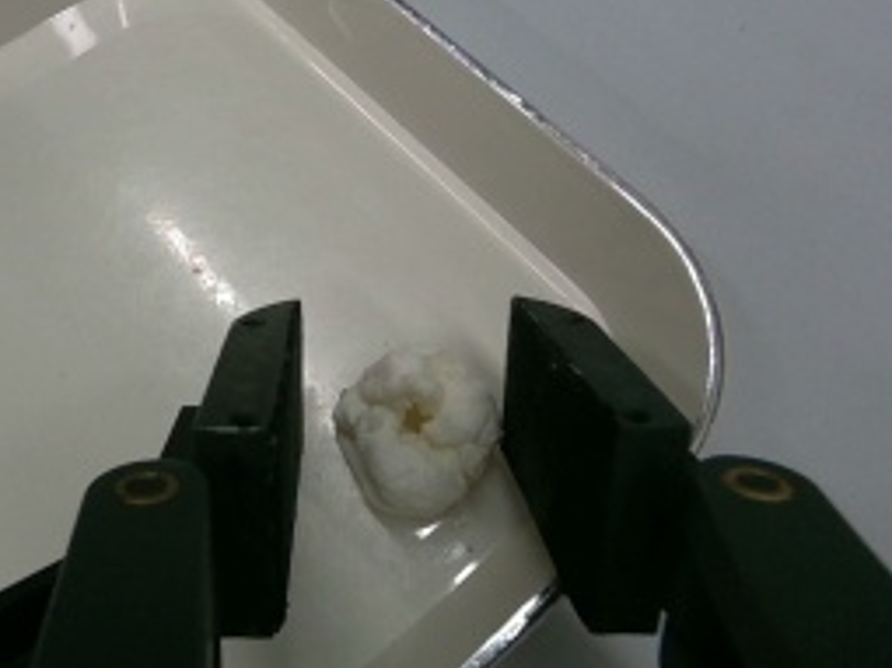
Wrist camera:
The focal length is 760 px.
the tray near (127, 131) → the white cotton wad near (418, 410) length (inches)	3.1
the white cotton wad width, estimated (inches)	0.8
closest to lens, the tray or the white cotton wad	white cotton wad
